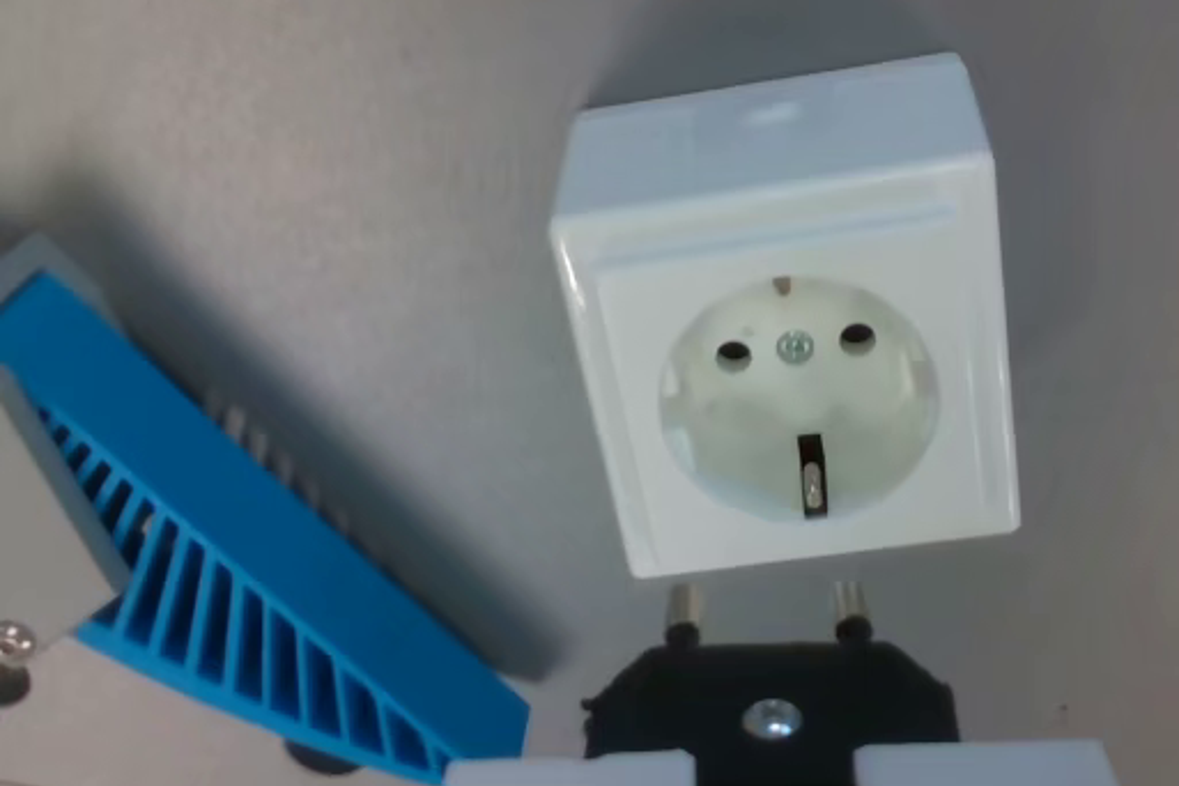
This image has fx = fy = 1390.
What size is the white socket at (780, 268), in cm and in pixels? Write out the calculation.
Real size ≈ 7.4 cm
Edge pixels: (757, 86), (817, 556)
Size in pixels = √((817 − 757)² + (556 − 86)²) = 474 px
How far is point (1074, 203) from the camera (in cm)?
23.6
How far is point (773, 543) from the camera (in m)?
0.212
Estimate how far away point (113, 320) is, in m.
0.247
